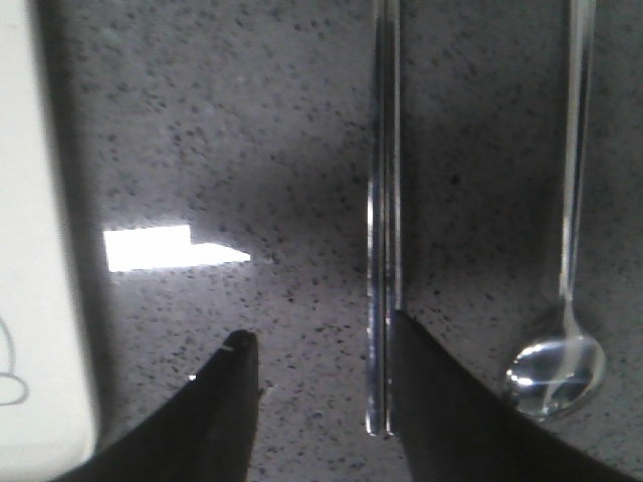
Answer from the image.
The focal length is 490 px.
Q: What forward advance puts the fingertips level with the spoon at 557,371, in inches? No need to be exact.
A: About 2 inches
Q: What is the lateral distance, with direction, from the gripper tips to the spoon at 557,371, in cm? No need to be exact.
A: Right 9 centimetres
